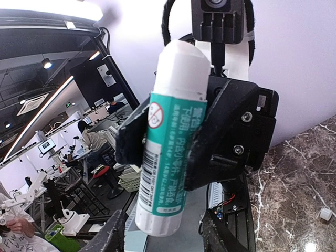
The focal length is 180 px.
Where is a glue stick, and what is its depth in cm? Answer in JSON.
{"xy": [165, 158], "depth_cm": 6.8}
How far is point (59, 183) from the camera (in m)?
2.597
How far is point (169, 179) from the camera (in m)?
0.070
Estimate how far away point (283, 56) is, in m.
0.517
